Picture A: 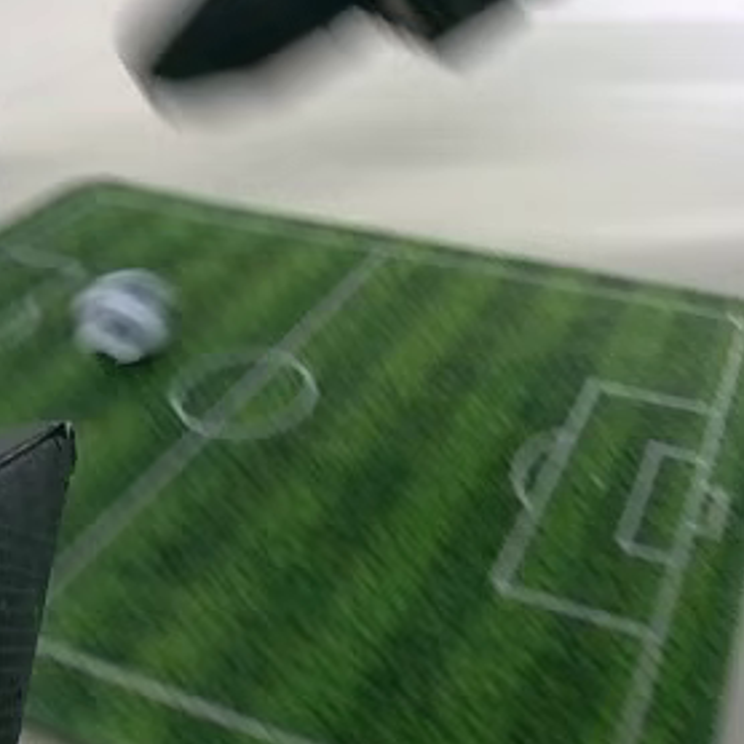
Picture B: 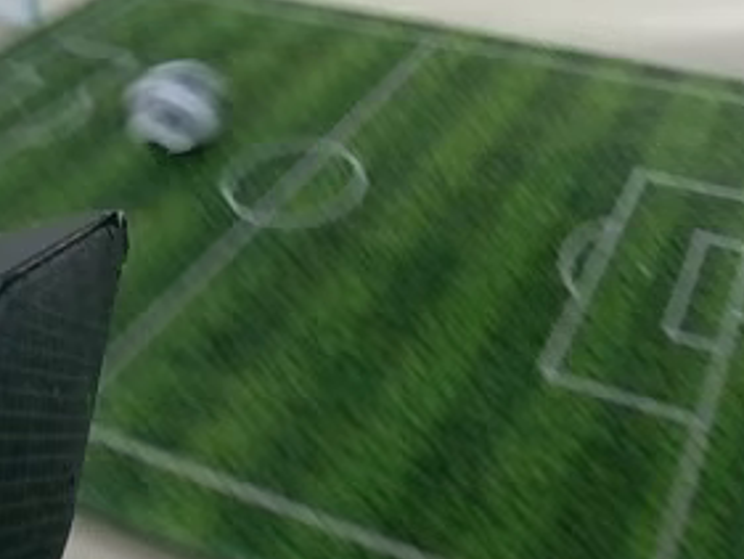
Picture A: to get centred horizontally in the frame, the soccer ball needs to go right.
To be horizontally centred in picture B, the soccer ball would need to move right.
